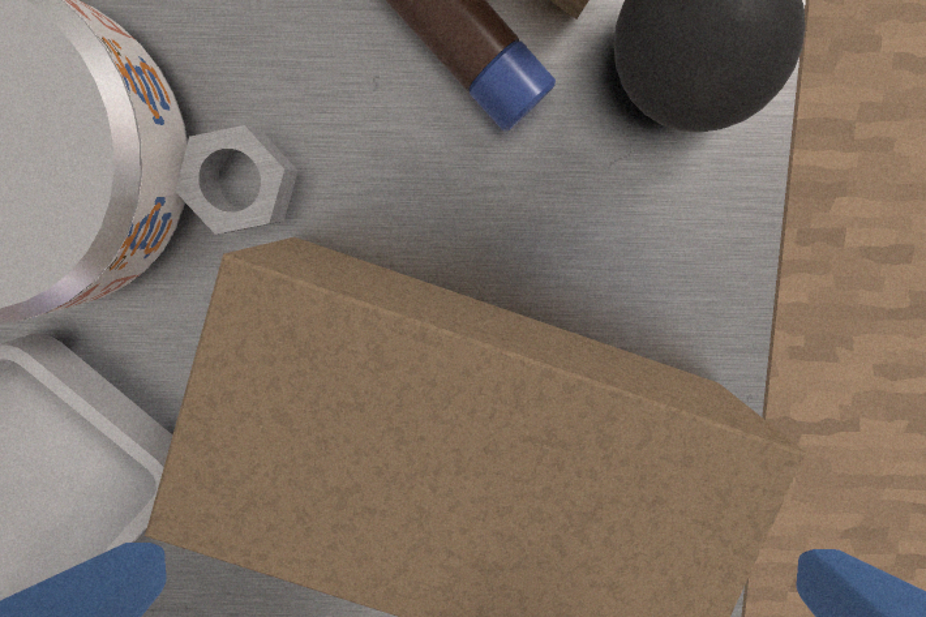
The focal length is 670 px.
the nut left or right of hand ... Left.
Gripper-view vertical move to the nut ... Up.
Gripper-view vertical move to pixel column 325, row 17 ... Up.
